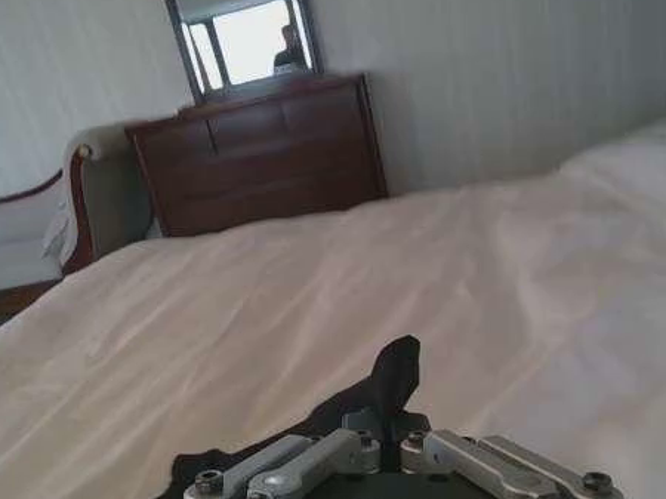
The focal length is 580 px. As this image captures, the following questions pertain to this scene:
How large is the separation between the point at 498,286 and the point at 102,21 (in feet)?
9.993

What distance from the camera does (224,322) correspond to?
78.1 centimetres

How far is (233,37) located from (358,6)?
662 mm

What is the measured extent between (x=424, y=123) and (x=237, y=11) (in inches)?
43.73

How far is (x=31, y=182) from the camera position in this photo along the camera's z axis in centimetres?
343.8

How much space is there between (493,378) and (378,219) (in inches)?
25.87

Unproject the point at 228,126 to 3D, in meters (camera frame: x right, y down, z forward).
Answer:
(-0.479, -0.564, 2.753)

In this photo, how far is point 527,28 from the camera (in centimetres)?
294.5

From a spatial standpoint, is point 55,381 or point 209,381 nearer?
point 209,381

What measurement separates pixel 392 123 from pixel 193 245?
2107 mm

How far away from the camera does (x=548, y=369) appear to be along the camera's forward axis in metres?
0.502

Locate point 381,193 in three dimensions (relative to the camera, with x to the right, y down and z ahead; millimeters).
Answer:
(231, -261, 2764)

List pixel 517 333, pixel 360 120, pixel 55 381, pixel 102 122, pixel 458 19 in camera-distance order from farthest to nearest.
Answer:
pixel 102 122 > pixel 458 19 > pixel 360 120 > pixel 55 381 > pixel 517 333

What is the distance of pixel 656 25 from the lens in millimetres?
2874

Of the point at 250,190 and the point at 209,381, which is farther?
the point at 250,190

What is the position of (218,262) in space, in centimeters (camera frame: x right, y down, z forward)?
(-20.7, 2.6, 106.6)

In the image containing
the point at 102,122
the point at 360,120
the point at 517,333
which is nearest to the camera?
the point at 517,333

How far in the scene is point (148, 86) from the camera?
126.40 inches

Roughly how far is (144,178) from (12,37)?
3.725ft

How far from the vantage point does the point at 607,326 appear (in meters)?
0.537

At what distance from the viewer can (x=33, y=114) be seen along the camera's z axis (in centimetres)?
332.0

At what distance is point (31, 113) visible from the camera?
3.318 meters

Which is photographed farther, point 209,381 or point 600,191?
point 600,191
